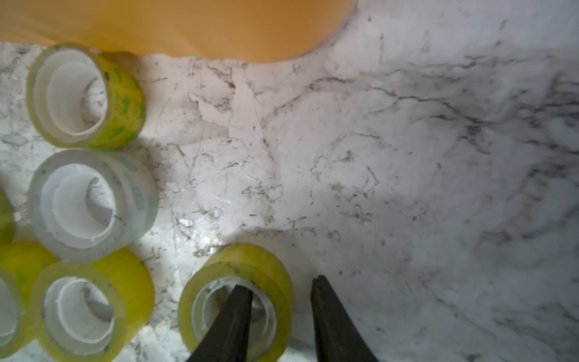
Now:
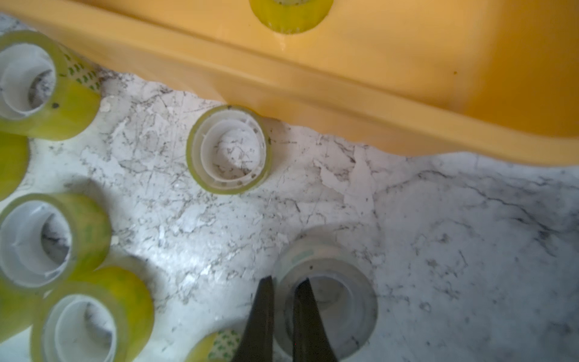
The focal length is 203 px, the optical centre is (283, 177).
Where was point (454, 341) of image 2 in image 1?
[369, 267]
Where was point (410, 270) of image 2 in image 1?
[312, 198]
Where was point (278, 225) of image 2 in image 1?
[165, 173]
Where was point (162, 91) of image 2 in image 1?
[20, 52]
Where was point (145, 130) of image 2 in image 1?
[15, 99]
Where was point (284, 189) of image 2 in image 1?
[164, 134]
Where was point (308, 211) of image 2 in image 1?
[193, 152]
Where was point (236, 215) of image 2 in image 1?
hidden
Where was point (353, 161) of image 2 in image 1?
[232, 86]
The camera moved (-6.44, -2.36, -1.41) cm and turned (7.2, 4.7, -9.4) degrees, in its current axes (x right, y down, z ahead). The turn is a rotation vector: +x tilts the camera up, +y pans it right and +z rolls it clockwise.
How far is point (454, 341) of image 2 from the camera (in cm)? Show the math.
In image 1: (369, 267)
Lens distortion: small, but non-square pixels can throw off triangulation
Estimated depth ~ 10.6 cm
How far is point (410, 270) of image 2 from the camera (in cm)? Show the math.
In image 1: (312, 198)
Lens distortion: small, but non-square pixels can throw off triangulation
Estimated depth ~ 10.8 cm
